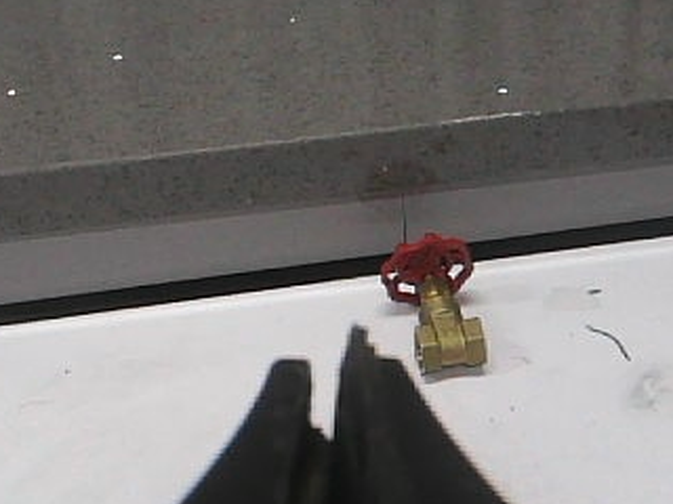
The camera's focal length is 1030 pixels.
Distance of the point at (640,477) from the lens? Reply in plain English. Maybe 46.5 centimetres.
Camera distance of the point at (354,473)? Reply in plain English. I'd say 10.8 centimetres.
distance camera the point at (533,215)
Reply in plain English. Somewhere near 61.4 centimetres.
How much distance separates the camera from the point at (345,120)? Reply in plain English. It's 58.0 centimetres away.
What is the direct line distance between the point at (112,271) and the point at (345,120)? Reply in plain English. It's about 16.1 centimetres.
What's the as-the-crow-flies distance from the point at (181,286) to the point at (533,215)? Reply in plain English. Best guess: 21.4 centimetres.
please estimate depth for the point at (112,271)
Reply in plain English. Approximately 59.9 centimetres.
